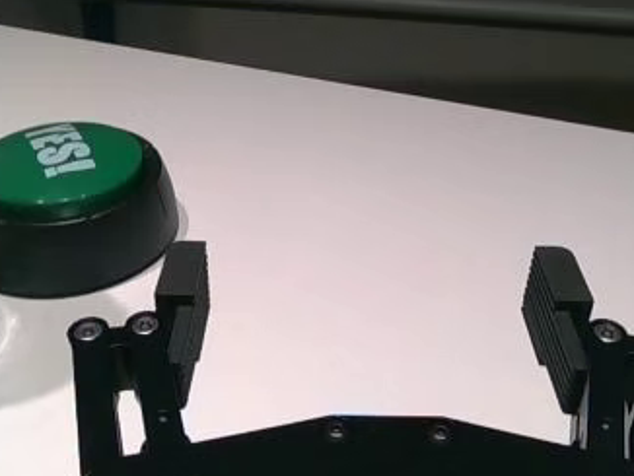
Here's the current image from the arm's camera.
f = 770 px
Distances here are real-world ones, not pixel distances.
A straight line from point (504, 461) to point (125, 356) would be 71 millimetres long.
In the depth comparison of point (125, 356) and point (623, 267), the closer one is point (125, 356).
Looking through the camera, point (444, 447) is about 111 millimetres away.
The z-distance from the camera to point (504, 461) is 109 millimetres.
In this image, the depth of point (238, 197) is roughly 326 millimetres.
